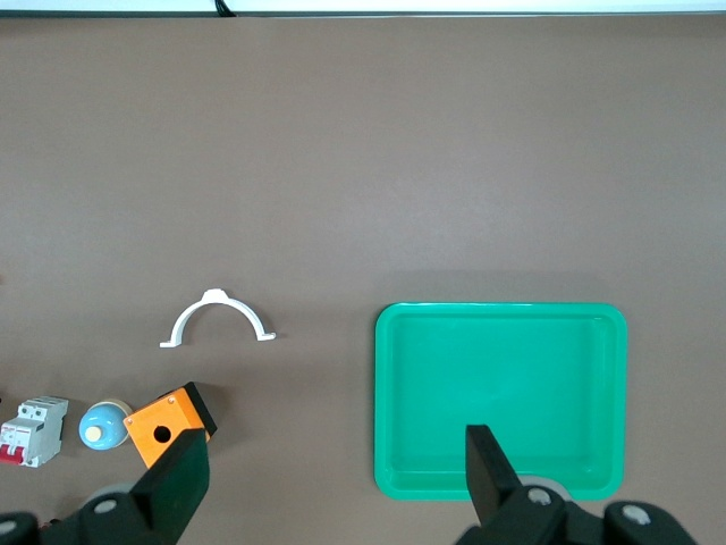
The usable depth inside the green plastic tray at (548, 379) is 2.4 cm.
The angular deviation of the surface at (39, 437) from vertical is 2 degrees.
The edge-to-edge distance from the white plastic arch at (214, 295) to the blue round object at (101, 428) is 9.6 cm.
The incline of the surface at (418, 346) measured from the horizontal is 0 degrees.
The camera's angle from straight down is 1 degree.
